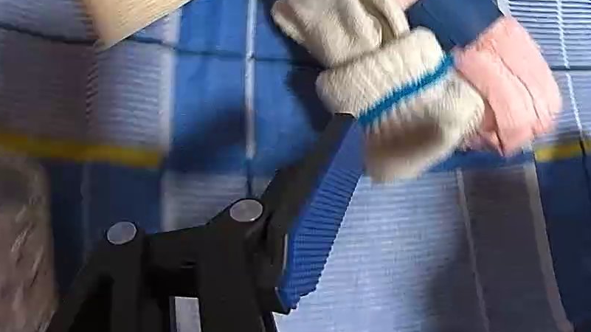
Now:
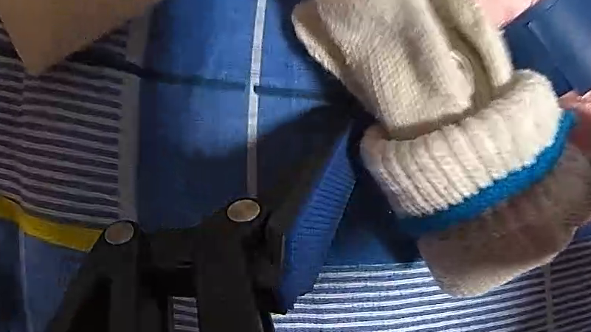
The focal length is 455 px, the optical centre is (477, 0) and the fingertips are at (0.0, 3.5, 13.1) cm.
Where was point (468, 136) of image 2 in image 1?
[377, 63]
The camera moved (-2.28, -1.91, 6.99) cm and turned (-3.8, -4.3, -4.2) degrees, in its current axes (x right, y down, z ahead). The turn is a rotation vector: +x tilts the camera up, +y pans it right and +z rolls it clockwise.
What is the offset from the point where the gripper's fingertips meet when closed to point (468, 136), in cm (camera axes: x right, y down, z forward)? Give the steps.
In image 1: (377, 63)
Lens distortion: small
Without the rotation = (377, 63) rotated by (3.8, 4.3, 4.2) degrees = (410, 26)
Parallax in y = 26 − 136 = -110 px
Pixels from centre = 26 − 0 = 26 px
Depth = (focal length × move down − pixels from centre × move ahead) / parallax = (455 × (-1.91) − 26 × 6.99) / (-110) = (-869.05 − 181.74) / (-110) = -1050.79 / (-110) = 9.6 cm
Right of the camera = (x − centre x) × depth / focal length = (468 − 477) × 9.6 / 455 = -0.2 cm
Down from the camera = (y − centre y) × depth / focal length = (136 − 0) × 9.6 / 455 = 2.9 cm
From the fingertips = (right, down, depth) − fingertips = (-0.2, 2.9, 9.6) − (0.0, 3.5, 13.1) = (-0.2, -0.6, -3.5) cm
Would the fingertips close on that exact spot? maybe
